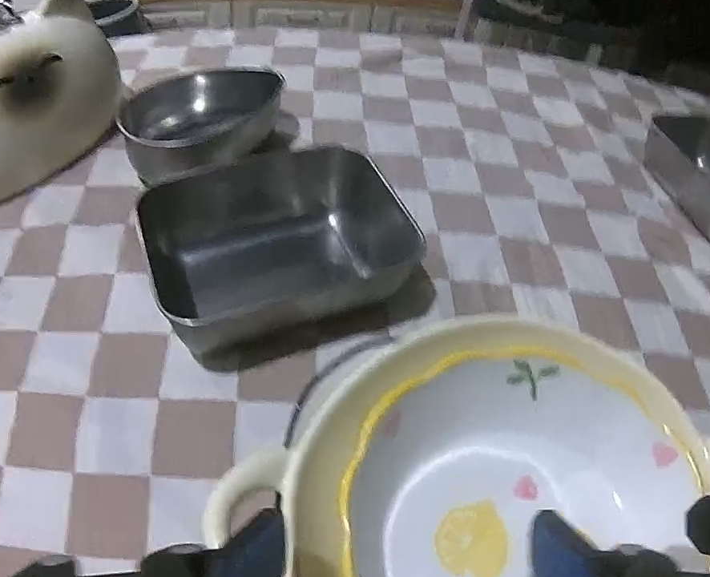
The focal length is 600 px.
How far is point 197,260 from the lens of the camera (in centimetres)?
33.3

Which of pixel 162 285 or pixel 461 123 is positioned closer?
pixel 162 285

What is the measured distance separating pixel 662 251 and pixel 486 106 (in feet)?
0.605

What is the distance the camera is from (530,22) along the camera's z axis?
1478mm

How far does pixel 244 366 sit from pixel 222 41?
0.351 metres

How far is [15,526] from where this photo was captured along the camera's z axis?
21.8 cm

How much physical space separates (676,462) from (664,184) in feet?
0.933

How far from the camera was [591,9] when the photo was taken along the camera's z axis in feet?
4.968

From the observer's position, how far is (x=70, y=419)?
0.256 meters

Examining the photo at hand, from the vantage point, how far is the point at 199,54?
486 mm

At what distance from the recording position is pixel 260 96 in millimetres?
398

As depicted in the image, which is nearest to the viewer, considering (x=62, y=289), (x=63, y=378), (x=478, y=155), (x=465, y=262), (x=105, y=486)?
(x=105, y=486)

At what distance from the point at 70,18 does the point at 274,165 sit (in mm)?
188

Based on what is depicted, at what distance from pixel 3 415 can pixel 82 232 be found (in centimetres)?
12.5

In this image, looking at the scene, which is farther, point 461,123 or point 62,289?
point 461,123

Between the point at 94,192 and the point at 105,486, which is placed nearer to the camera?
the point at 105,486

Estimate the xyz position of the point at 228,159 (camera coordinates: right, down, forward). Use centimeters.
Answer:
(-7.8, -8.1, 36.2)

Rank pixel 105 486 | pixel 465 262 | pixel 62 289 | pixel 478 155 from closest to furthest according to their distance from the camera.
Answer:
pixel 105 486, pixel 62 289, pixel 465 262, pixel 478 155

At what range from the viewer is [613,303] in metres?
0.339

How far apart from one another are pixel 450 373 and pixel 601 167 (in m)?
0.282

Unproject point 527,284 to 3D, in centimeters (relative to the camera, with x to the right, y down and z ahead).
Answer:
(10.0, -0.3, 34.1)

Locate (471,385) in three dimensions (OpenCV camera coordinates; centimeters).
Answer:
(4.8, 4.0, 24.0)

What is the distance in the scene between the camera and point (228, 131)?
348 mm
